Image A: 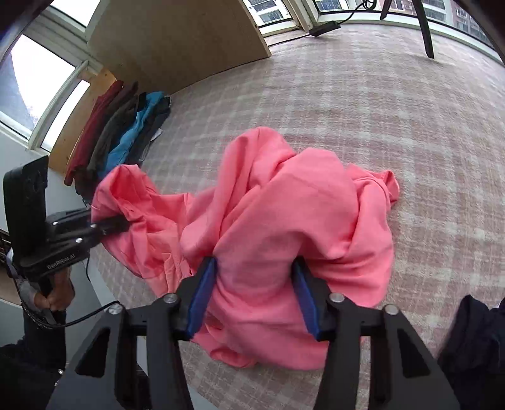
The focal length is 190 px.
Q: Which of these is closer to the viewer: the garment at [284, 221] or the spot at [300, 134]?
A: The garment at [284, 221]
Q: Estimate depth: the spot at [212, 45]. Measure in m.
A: Approximately 0.30 meters
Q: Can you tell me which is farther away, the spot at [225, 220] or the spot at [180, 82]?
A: The spot at [180, 82]
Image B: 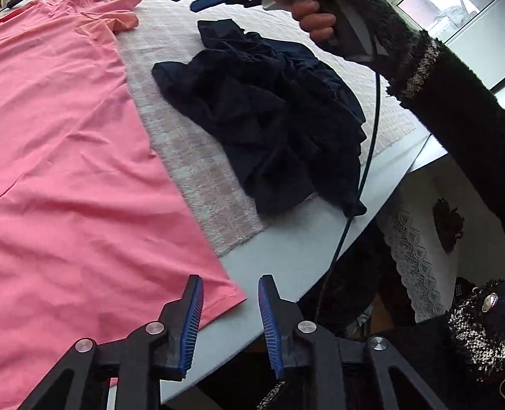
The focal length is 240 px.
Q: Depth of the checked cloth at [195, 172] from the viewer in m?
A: Approximately 0.21 meters
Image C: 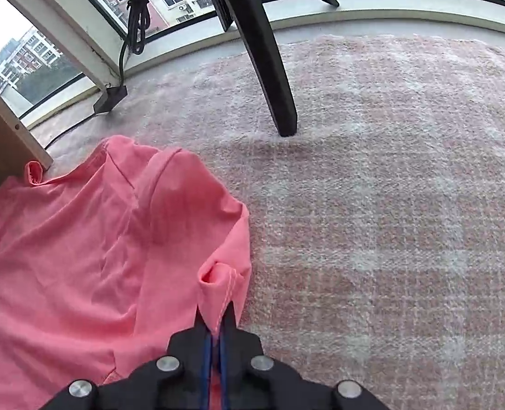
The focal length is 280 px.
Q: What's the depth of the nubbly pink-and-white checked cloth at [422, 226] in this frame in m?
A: Approximately 0.13 meters
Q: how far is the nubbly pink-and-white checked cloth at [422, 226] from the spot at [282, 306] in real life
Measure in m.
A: Approximately 0.08 meters
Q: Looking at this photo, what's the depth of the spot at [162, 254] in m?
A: Approximately 0.16 meters
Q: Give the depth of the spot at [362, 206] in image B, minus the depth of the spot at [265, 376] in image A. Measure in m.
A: 0.15 meters
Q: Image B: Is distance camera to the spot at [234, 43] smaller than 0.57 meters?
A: Yes
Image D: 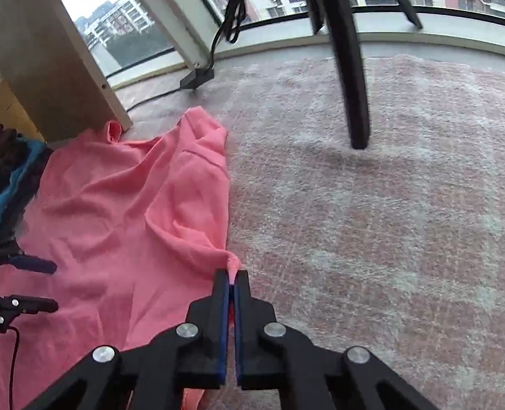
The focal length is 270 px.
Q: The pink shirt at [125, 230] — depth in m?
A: Approximately 0.23 meters
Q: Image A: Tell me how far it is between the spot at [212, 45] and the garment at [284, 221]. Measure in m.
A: Approximately 0.42 meters
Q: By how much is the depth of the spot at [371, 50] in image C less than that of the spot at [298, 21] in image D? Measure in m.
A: 0.07 meters
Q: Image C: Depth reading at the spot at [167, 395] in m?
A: Approximately 0.06 meters
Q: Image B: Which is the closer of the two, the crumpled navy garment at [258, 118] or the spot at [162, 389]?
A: The spot at [162, 389]
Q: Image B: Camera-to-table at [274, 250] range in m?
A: Approximately 0.22 meters
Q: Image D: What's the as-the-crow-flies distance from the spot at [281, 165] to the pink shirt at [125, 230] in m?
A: Approximately 0.15 meters
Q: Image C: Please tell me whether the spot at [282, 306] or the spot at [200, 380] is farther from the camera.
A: The spot at [282, 306]
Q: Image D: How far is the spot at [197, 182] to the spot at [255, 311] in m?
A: Approximately 0.13 meters
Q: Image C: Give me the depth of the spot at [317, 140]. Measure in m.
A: Approximately 0.17 meters
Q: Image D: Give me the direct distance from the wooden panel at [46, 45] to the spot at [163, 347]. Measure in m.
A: Approximately 0.44 meters
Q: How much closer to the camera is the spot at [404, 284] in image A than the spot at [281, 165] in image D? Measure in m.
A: 0.08 meters
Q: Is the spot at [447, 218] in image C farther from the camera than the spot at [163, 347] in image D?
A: Yes
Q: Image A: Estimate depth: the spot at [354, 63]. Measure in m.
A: Approximately 0.20 meters
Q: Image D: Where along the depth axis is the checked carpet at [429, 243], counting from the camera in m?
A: Approximately 0.12 meters
